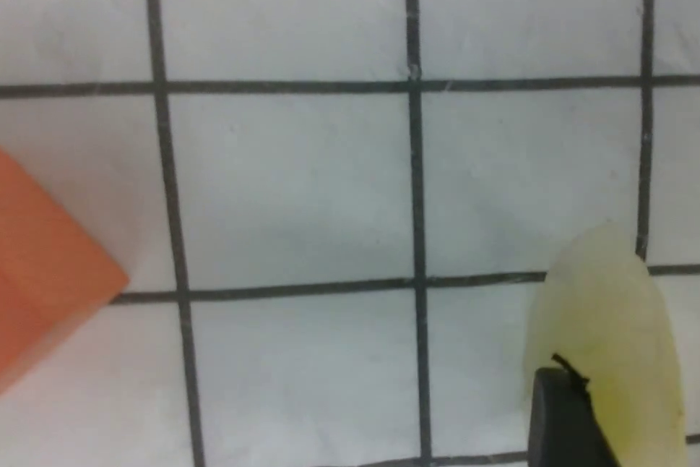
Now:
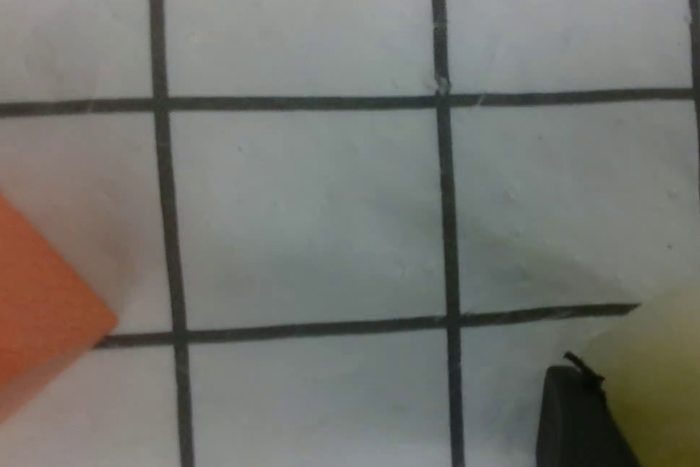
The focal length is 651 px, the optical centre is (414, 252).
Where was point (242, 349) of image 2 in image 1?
[236, 305]
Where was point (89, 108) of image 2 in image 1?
[96, 90]
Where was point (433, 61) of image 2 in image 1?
[406, 48]
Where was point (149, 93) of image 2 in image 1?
[149, 77]
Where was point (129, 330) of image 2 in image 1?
[139, 288]
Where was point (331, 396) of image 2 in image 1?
[314, 345]
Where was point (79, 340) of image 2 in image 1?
[99, 296]
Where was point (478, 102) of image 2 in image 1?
[446, 87]
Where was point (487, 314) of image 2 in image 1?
[450, 277]
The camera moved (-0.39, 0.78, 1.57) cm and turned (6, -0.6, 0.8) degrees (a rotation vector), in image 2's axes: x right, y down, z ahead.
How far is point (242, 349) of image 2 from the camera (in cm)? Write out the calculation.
In image 1: (236, 305)
Lens distortion: small
Corrected for the turn = (236, 305) rotated by (-6, 0.6, -0.8) degrees = (242, 377)
Shift in y = 377 − 349 = 28 px
Pixels from centre = 377 − 252 = 125 px
Depth = (focal length × move down − pixels from centre × move ahead) / shift = (651 × 0.78 − 125 × 1.57) / 28 = (507.78 − 196.25) / 28 = 311.53 / 28 = 11.1 cm
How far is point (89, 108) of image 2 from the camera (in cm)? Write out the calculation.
In image 1: (96, 90)
Lens distortion: small
Corrected for the turn = (96, 90) rotated by (-6, 0.6, -0.8) degrees = (109, 166)
Shift in y = 166 − 108 = 58 px
Pixels from centre = 166 − 252 = -86 px
Depth = (focal length × move down − pixels from centre × move ahead) / shift = (651 × 0.78 − (-86) × 1.57) / 58 = (507.78 − (-135.02)) / 58 = 642.8 / 58 = 11.1 cm
